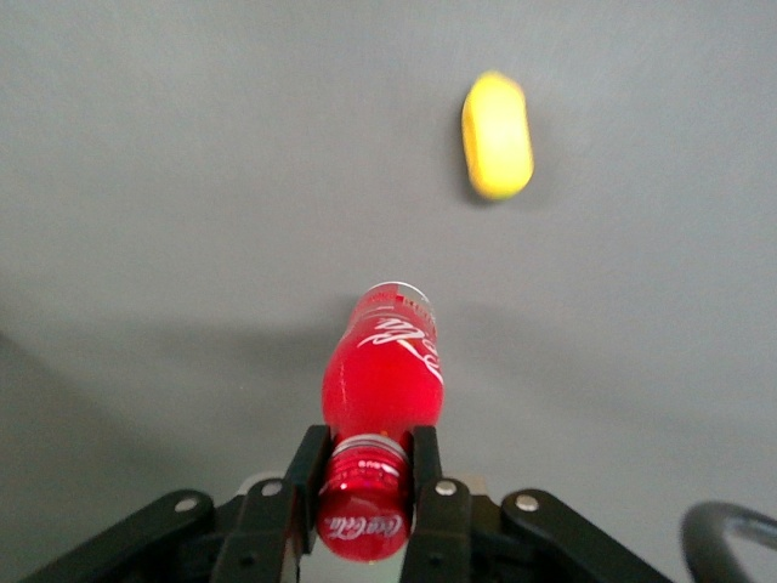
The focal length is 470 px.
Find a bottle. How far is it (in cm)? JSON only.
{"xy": [381, 388], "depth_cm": 15.6}
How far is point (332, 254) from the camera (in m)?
0.390
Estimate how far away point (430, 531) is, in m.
0.089
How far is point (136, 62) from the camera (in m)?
0.361
